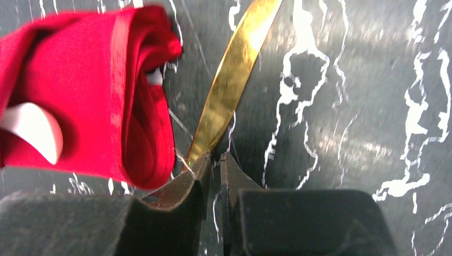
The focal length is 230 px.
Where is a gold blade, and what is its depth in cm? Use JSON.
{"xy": [255, 24], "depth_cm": 12.8}
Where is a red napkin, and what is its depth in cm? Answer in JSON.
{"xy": [77, 57], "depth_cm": 13.0}
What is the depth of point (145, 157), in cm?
16.3
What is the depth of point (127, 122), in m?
0.121
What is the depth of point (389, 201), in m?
0.131
